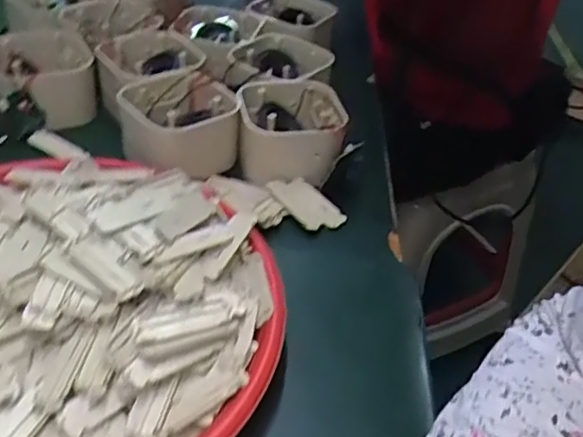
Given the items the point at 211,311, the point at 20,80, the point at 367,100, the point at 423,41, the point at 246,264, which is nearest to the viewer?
the point at 211,311

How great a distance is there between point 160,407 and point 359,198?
0.261 meters

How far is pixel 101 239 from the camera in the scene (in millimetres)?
405

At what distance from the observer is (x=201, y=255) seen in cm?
42.5

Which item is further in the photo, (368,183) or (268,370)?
(368,183)

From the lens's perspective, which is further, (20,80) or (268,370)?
(20,80)

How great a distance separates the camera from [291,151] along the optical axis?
0.533 m

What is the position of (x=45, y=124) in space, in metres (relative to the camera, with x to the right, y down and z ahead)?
(-0.226, -0.086, 0.572)

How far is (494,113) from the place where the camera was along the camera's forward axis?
3.385 feet

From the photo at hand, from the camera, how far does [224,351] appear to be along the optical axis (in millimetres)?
379

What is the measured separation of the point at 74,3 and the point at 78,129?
0.575 ft

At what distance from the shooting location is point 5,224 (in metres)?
0.428

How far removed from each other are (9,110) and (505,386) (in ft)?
1.479

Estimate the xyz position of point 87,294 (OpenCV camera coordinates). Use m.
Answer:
(-0.124, 0.046, 0.381)

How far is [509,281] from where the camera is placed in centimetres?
118.3

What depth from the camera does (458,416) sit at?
0.323 meters

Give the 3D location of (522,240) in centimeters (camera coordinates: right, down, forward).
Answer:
(38.7, 3.7, 104.7)

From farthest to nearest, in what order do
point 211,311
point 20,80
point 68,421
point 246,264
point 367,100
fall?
point 367,100 > point 20,80 > point 246,264 > point 211,311 > point 68,421

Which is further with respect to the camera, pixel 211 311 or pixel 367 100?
pixel 367 100

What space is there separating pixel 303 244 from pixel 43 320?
0.201 meters

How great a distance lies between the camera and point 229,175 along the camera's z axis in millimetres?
555

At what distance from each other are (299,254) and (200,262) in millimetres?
89

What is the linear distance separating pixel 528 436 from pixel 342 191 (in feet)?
0.910
